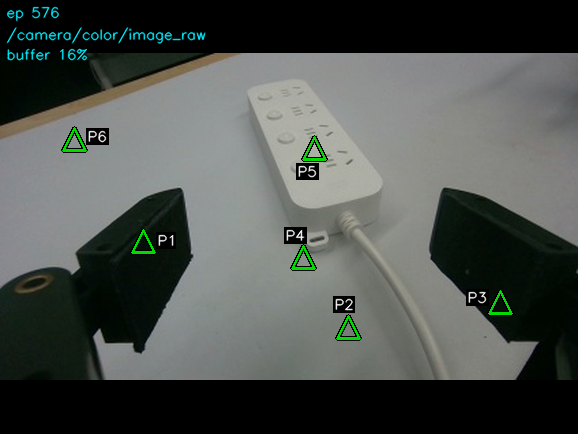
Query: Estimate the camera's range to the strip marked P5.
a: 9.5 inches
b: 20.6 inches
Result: a
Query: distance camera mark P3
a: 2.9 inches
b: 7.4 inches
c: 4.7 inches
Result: a
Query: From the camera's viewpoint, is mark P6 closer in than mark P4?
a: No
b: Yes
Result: a
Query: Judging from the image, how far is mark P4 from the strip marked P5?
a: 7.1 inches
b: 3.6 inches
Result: b
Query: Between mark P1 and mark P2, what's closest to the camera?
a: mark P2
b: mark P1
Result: b
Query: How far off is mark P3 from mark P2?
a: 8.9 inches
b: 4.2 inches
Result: b
